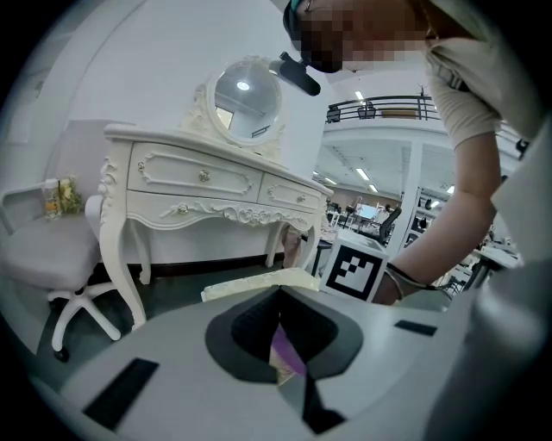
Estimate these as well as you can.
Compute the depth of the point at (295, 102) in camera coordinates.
around 0.82 m
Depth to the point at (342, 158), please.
around 3.90 m
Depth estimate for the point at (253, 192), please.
around 0.46 m
